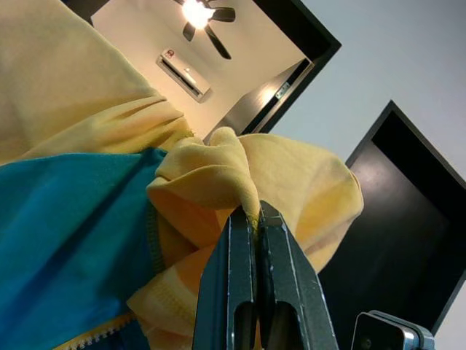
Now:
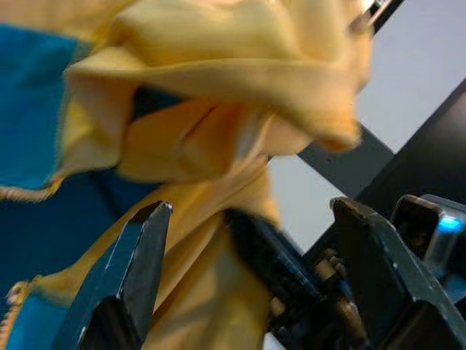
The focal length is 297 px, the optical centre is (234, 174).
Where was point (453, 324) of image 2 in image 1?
on the gripper
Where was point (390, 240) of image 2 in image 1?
on the gripper
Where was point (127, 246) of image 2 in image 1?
on the gripper
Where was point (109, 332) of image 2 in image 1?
on the gripper
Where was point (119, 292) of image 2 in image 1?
on the gripper
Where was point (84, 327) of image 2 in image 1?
on the gripper
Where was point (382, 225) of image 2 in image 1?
on the gripper
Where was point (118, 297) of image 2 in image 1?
on the gripper
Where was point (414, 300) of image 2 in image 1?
on the gripper
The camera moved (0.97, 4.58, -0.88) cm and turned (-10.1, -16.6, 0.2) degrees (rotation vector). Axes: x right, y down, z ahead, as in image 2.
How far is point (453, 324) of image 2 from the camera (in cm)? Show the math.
In image 1: it moves with the camera, so can't triangulate
Estimated depth ≈ 6.1 cm
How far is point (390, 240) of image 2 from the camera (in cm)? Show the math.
In image 1: it moves with the camera, so can't triangulate
Estimated depth ≈ 7.7 cm
